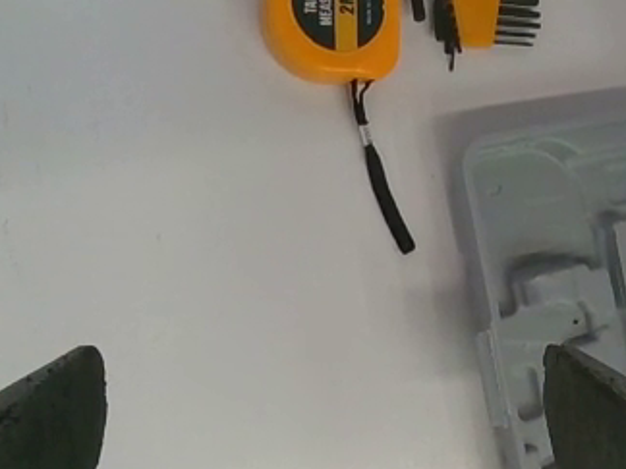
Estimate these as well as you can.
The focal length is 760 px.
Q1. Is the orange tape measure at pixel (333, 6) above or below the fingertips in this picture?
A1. Above.

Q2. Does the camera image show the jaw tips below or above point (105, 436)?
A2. Above.

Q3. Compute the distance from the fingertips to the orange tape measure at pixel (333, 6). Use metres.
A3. About 0.211m.

